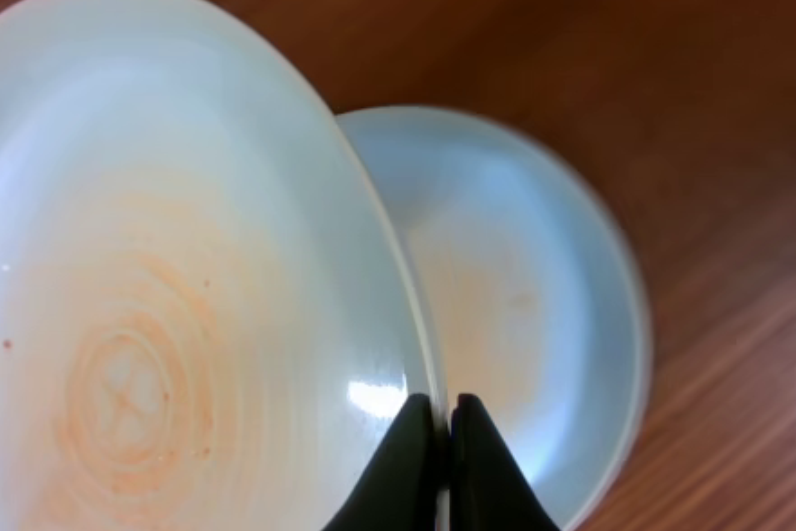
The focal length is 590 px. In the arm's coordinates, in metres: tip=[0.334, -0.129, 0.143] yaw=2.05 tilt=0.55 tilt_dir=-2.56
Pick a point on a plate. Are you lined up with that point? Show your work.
Plate: pixel (509, 233)
Where the gripper would land: (465, 333)
Offset right in the image: about 0.019 m
Offset up in the image: about 0.042 m
Image right, in the arm's axes = (cos(yaw), sin(yaw)) = (cos(2.05), sin(2.05)) = (-0.461, 0.887)
Image up, in the arm's axes = (-sin(yaw), cos(yaw)) = (-0.887, -0.461)
Move = offset right * image right + offset up * image up = 0.019 * (-0.461, 0.887) + 0.042 * (-0.887, -0.461) = (-0.046, -0.003) m
Target = tip + move = (0.334, -0.129) + (-0.046, -0.003) = (0.288, -0.132) m
Distance to move = sqrt((-0.046)^2 + (-0.003)^2) = 0.046 m
Lined up (within 0.02 m)? 0.046 >= 0.02, so no
